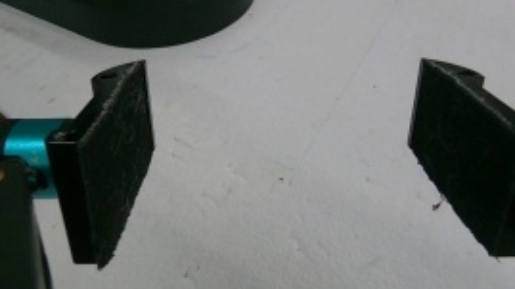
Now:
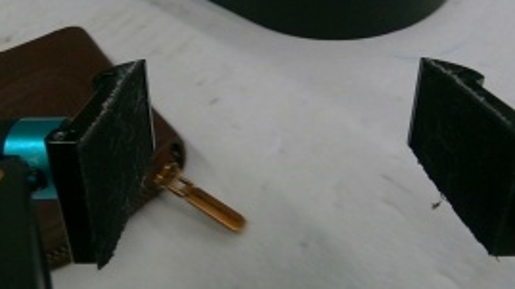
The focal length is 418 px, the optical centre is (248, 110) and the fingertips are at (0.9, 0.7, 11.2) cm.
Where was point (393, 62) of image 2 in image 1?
[197, 61]
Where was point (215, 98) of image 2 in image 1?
[53, 98]
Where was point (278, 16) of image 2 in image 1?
[110, 32]
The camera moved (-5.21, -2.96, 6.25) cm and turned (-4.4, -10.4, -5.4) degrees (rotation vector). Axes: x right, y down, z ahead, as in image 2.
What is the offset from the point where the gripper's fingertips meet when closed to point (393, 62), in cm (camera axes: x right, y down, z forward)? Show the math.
Match in image 1: (197, 61)
Lens distortion: small
With the camera's turn undone = (197, 61) rotated by (4.4, 10.4, 5.4) degrees = (279, 27)
Shift in x = 279 - 393 = -114 px
Pixels from centre = 279 - 248 = 31 px
Depth = (focal length · move right - pixels from centre · move ahead) / shift = (418 · (-5.21) - 31 · 6.25) / (-114) = (-2177.78 - 193.75) / (-114) = -2371.53 / (-114) = 20.8 cm
Right of the camera = (x - centre x) · depth / focal length = (393 - 248) · 20.8 / 418 = 7.2 cm
Down from the camera = (y - centre y) · depth / focal length = (62 - 110) · 20.8 / 418 = -2.4 cm
Offset = (right, down, depth) - fingertips = (7.2, -2.4, 20.8) - (0.9, 0.7, 11.2) = (6.3, -3.1, 9.6) cm
Between the fingers? no
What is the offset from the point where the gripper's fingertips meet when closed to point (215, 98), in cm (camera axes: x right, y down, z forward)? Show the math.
Match in image 1: (53, 98)
Lens distortion: small
With the camera's turn undone = (53, 98) rotated by (4.4, 10.4, 5.4) degrees = (141, 54)
Shift in x = 141 - 215 = -74 px
Pixels from centre = 141 - 248 = -107 px
Depth = (focal length · move right - pixels from centre · move ahead) / shift = (418 · (-5.21) - (-107) · 6.25) / (-74) = (-2177.78 - (-668.75)) / (-74) = -1509.03 / (-74) = 20.4 cm
Right of the camera = (x - centre x) · depth / focal length = (215 - 248) · 20.4 / 418 = -1.6 cm
Down from the camera = (y - centre y) · depth / focal length = (98 - 110) · 20.4 / 418 = -0.6 cm
Offset = (right, down, depth) - fingertips = (-1.6, -0.6, 20.4) - (0.9, 0.7, 11.2) = (-2.5, -1.3, 9.2) cm
Between the fingers? no
